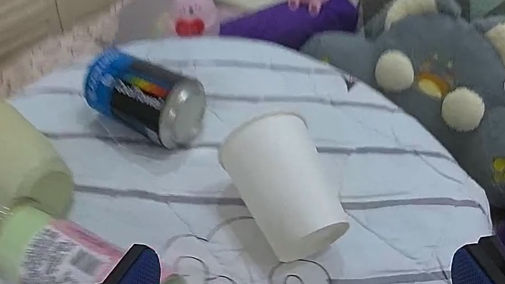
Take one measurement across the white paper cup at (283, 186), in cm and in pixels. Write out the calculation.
Real size ≈ 5.9 cm
Endpoints: (247, 209), (322, 164)
Apparent size = √((322 − 247)² + (209 − 164)²) = 87 px
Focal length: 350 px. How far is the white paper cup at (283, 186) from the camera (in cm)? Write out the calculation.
Distance from the camera = focal length × real size / apparent size = 350 × 5.9 / 87 = 23.7 cm
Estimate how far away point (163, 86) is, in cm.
27.0
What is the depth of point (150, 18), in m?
1.077
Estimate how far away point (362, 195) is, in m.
0.285
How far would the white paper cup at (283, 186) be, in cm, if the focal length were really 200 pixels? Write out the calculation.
Distance from the camera = focal length × real size / apparent size = 200 × 5.9 / 87 = 13.6 cm
